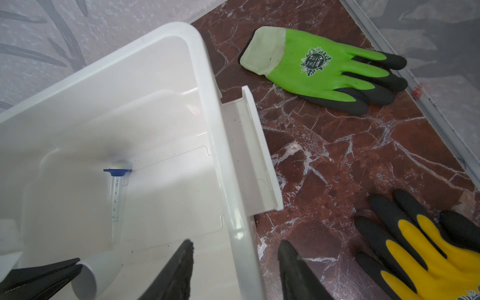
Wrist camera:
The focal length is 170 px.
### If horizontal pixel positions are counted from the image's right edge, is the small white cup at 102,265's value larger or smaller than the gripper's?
larger

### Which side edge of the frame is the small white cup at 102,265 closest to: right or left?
left

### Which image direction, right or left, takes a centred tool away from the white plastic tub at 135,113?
right

